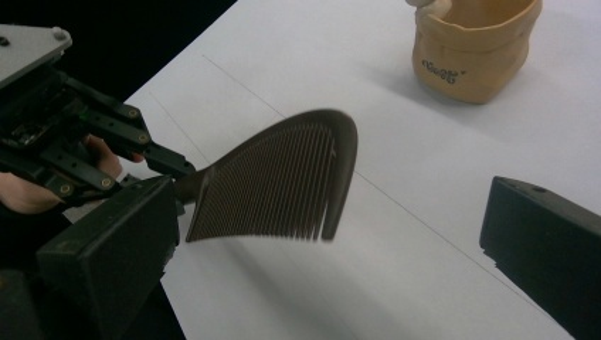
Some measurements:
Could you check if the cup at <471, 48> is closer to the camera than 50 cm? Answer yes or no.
yes
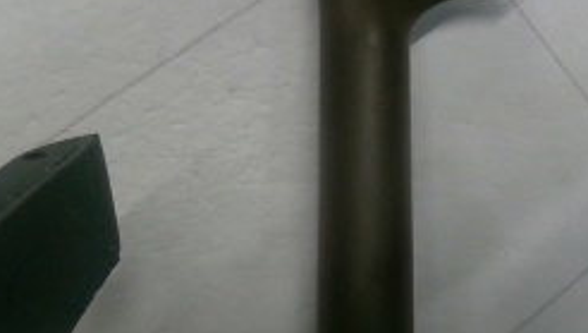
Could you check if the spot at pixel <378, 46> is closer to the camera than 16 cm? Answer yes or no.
yes
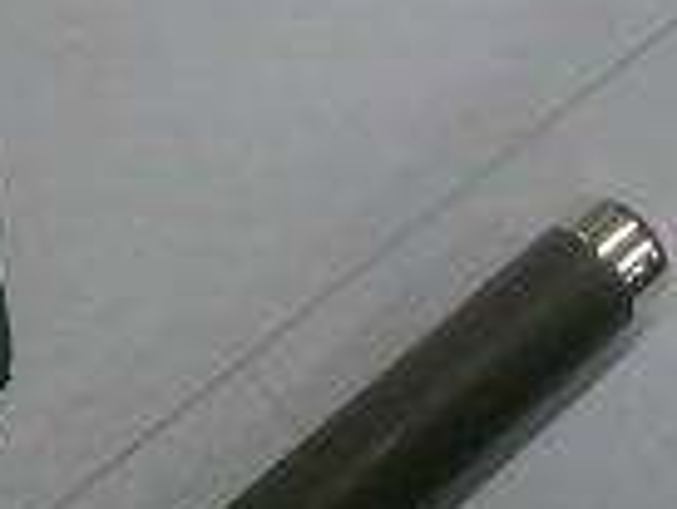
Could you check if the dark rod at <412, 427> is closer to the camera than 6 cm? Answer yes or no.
no
